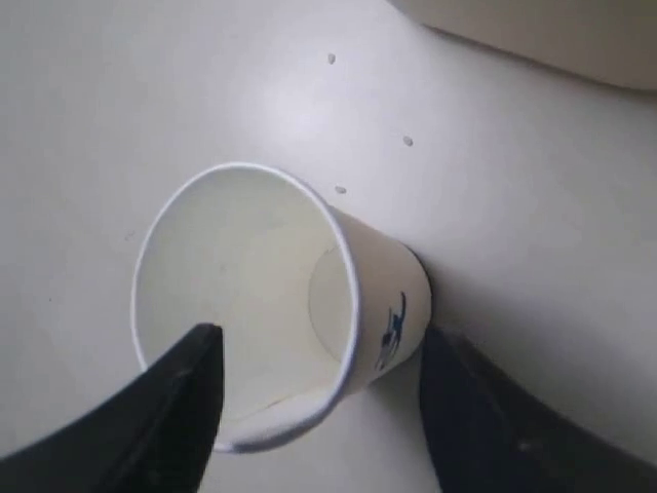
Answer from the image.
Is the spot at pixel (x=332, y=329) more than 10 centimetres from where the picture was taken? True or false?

True

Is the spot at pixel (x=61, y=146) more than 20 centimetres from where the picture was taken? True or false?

True

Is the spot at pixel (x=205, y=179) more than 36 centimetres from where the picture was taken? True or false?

False

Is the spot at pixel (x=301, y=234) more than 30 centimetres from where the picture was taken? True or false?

False

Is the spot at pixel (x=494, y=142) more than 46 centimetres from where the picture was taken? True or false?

False

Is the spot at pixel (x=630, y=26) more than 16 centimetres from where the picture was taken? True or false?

False

